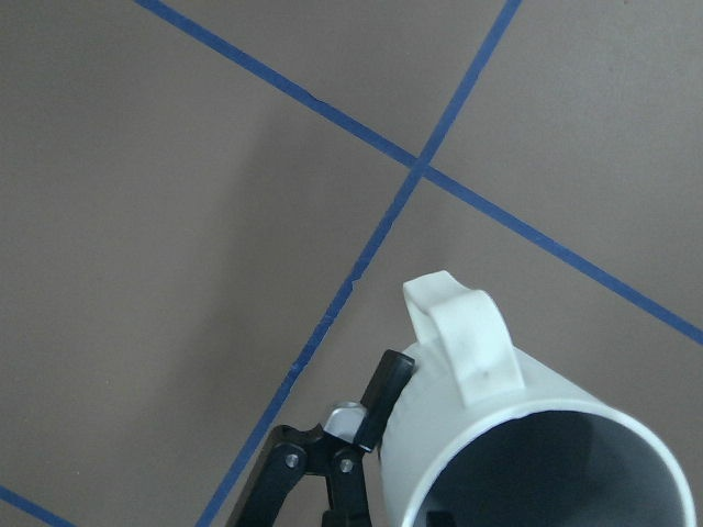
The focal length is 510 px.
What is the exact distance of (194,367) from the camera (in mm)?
401

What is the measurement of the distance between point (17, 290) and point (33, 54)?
179mm

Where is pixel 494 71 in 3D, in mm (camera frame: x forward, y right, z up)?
(386, 108, 147)

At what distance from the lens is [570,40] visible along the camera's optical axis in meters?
0.384

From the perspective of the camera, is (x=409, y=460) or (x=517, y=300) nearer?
(x=409, y=460)

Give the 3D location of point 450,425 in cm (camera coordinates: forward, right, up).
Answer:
(16.9, 3.3, -5.3)

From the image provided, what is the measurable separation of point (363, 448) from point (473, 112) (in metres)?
0.279

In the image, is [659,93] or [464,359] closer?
[464,359]

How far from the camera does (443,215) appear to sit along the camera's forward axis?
0.394 metres

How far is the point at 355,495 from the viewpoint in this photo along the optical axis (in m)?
0.197

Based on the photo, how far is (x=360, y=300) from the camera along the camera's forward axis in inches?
15.70

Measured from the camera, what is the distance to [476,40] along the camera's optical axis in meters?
0.383

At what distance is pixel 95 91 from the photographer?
38.2 centimetres

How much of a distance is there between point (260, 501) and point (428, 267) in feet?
0.798

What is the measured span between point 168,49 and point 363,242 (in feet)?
0.669

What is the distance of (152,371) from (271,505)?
0.244m

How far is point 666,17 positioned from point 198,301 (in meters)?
0.417

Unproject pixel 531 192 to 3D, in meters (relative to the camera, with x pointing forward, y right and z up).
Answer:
(0.394, 0.138, 0.057)

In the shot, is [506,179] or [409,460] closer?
[409,460]

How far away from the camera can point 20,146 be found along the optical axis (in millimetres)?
384

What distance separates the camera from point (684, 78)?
1.273ft
